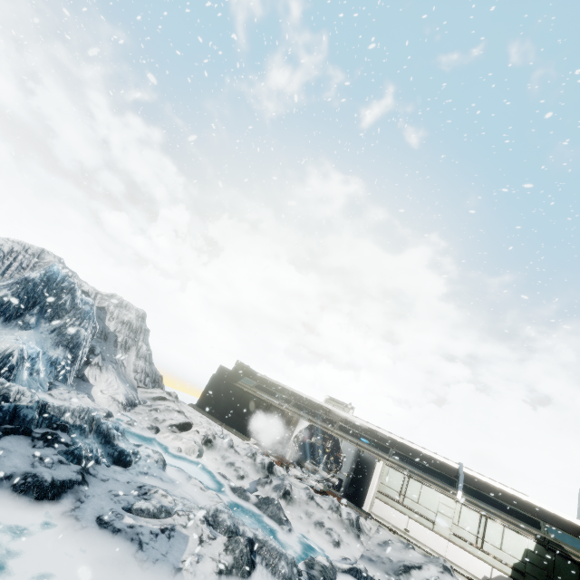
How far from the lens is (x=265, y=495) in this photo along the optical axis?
13.4m

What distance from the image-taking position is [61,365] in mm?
14867

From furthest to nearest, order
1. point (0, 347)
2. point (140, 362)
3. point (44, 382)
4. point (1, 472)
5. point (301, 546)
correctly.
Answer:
point (140, 362), point (44, 382), point (0, 347), point (301, 546), point (1, 472)

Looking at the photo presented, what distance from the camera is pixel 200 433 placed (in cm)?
1622

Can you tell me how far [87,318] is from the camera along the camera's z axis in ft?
59.0

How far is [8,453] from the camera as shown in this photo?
6566 mm

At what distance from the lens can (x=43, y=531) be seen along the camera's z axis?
5602 millimetres

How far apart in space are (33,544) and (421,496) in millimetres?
16611

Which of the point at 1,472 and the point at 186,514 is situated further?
the point at 186,514

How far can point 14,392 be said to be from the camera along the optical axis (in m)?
8.03

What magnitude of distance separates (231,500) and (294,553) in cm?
303

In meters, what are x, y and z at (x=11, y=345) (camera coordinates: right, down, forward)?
(-11.22, 2.24, 11.67)

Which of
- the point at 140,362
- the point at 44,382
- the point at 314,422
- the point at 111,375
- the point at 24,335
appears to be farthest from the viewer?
the point at 140,362

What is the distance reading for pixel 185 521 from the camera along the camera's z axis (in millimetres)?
7543

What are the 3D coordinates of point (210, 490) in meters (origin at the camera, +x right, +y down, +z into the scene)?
(-2.98, 7.53, 10.88)

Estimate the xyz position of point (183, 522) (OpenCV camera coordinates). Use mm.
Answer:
(-2752, 6009, 7496)

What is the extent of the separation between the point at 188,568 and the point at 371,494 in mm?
13229

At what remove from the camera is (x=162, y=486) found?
955 centimetres

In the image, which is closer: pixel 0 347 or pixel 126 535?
pixel 126 535

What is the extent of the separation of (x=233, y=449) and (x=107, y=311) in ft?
46.3

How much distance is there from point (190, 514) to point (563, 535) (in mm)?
17341

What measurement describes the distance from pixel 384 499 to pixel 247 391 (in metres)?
11.1

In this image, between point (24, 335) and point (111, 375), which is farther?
point (111, 375)
